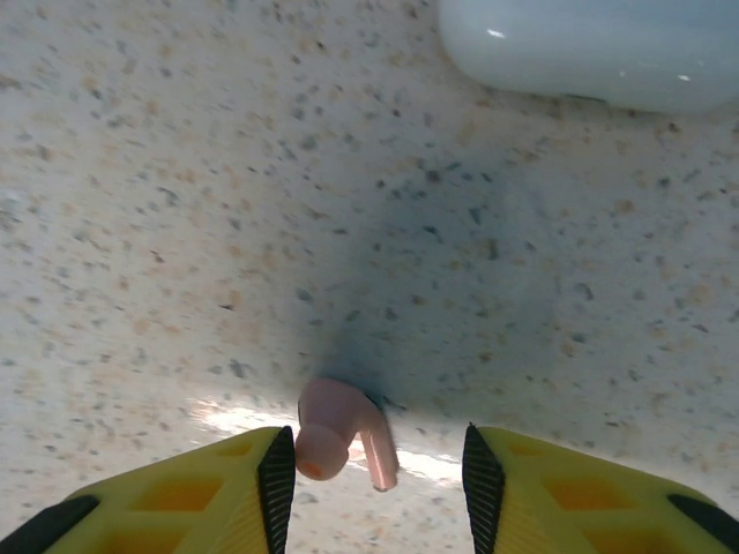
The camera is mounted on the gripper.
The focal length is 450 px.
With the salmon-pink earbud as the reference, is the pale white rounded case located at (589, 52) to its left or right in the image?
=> right
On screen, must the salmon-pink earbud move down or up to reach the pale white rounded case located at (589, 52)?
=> up
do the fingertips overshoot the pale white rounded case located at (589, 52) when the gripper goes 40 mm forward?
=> yes
